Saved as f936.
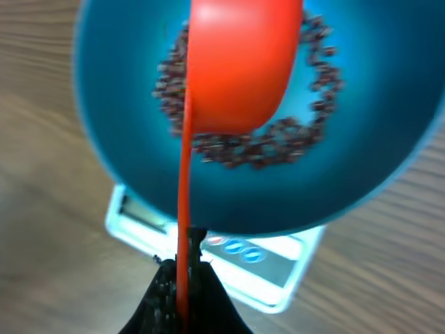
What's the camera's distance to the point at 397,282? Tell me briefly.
About 21.6 cm.
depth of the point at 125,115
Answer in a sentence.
Its depth is about 17.3 cm.
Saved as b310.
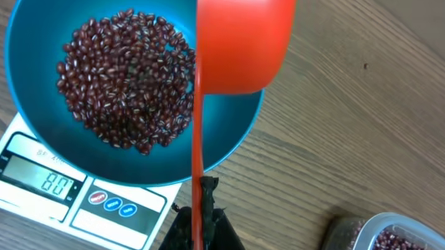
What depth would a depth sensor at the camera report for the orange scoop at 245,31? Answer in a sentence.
It's about 9.1 cm away.
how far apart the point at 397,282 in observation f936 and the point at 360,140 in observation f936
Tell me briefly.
Roughly 11.7 cm.
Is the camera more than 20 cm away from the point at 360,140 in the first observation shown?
no
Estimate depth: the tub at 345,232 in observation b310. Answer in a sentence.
Its depth is about 30.1 cm.
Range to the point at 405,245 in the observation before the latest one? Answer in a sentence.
I'd say 21.5 cm.
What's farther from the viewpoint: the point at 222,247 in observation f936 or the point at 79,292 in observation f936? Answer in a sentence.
It's the point at 79,292 in observation f936.
